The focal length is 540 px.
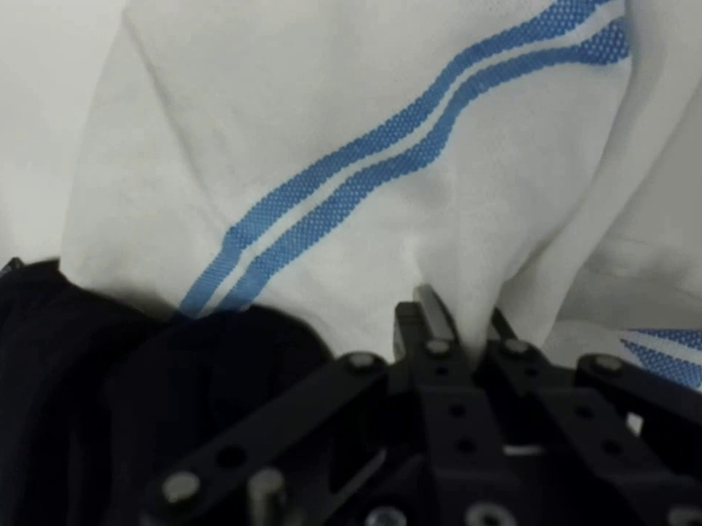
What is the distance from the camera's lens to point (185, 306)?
27.0 centimetres

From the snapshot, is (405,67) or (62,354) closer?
(405,67)

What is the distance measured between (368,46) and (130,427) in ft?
0.606

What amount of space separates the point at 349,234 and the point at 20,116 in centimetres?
19.3

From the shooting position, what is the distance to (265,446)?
0.304 ft

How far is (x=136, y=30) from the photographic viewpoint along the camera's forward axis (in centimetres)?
22.5

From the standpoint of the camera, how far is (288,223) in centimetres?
22.2

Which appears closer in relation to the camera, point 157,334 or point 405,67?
point 405,67

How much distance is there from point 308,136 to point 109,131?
99 mm

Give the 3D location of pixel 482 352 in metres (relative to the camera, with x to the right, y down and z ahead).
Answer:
(0.034, 0.023, 0.138)

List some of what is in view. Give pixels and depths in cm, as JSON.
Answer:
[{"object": "blue-striped white cloth towel", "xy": [356, 160], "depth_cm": 20.4}]

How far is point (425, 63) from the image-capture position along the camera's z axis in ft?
0.615

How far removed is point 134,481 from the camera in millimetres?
220

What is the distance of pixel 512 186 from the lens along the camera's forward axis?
0.159 metres

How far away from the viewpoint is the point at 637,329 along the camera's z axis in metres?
0.197

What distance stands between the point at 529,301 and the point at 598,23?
3.42 inches

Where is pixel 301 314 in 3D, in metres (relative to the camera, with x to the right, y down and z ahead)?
(-0.022, 0.023, 0.234)

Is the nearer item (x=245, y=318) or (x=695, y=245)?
(x=695, y=245)
